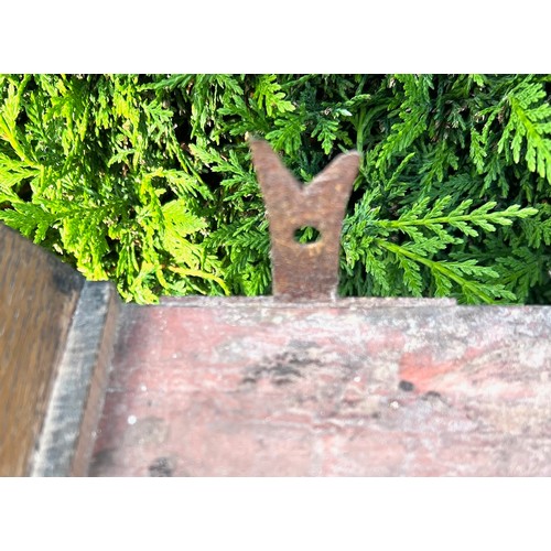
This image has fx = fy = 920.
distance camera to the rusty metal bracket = 0.340 metres
